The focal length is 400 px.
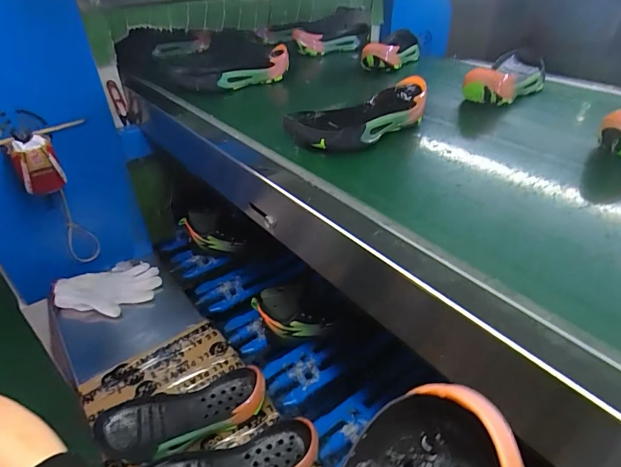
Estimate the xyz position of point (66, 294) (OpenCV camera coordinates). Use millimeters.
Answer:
(-497, 124, 807)

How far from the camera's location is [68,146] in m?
0.820

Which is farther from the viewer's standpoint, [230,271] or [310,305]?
[230,271]

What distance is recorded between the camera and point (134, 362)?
0.705 metres

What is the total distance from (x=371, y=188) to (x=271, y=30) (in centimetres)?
74.6

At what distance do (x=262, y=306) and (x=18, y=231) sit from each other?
0.522 m

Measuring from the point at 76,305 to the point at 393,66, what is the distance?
32.16 inches

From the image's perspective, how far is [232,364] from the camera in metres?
0.697

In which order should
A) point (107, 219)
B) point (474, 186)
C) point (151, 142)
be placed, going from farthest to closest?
1. point (107, 219)
2. point (151, 142)
3. point (474, 186)

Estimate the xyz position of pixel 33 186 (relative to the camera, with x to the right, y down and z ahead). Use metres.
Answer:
(-0.482, -0.082, 0.692)

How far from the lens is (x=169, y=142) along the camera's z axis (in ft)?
2.351

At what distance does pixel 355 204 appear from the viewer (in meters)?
0.409

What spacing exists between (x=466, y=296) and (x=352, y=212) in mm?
140

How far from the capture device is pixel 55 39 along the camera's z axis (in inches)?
28.79

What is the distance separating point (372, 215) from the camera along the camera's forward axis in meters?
0.398

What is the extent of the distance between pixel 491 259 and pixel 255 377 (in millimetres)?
430

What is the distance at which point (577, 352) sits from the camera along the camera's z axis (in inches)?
10.40

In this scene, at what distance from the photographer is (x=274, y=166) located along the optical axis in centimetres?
49.4

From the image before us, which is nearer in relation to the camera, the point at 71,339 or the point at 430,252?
the point at 430,252

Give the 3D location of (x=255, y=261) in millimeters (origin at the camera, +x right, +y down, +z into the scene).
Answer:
(-136, 69, 974)

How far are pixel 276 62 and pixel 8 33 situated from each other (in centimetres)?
51.2

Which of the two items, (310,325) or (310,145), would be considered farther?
(310,325)

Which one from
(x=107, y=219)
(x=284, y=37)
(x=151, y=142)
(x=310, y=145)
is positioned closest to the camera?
(x=310, y=145)
